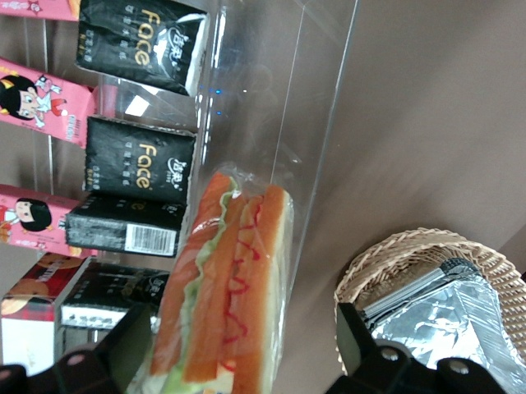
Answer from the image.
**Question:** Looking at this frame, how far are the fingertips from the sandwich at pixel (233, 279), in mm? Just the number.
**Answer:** 26

